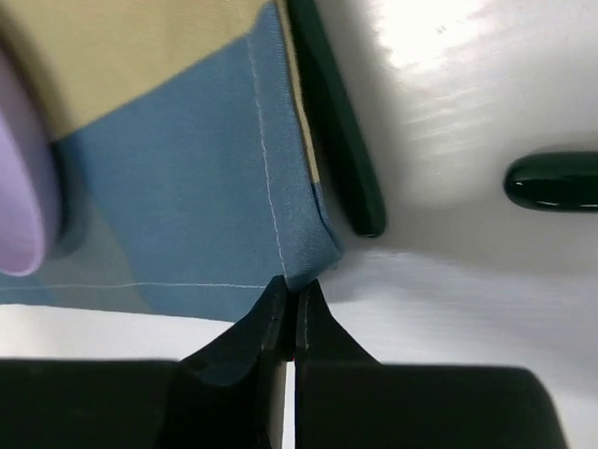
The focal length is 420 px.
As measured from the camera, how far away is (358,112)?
5.10 inches

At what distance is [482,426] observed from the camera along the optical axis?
0.03 m

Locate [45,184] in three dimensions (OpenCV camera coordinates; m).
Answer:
(-0.131, -0.021, 0.222)

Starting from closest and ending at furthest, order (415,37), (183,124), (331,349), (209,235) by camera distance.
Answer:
(331,349)
(415,37)
(183,124)
(209,235)

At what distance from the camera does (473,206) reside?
4.86 inches

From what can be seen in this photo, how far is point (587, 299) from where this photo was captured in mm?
118

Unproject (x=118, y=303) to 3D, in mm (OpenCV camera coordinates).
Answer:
(-117, 51, 277)

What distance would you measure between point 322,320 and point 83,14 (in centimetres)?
15.7

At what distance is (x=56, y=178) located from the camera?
234 mm

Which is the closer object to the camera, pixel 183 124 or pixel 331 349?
pixel 331 349

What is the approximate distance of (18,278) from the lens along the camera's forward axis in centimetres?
35.6

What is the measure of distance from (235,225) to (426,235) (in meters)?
0.08

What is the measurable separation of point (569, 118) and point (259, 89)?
0.09 meters

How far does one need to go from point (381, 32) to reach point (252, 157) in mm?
63

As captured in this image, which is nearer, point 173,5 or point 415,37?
point 415,37

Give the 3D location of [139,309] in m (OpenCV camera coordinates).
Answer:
(-0.100, 0.053, 0.265)

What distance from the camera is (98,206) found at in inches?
9.25

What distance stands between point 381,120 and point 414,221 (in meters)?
0.03

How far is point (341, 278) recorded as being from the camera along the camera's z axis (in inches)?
6.49

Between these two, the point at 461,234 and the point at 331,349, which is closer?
the point at 331,349

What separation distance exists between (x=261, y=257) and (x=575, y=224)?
114 mm

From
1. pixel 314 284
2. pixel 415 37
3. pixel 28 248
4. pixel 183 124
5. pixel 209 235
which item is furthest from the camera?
pixel 28 248

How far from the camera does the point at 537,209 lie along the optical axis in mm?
109
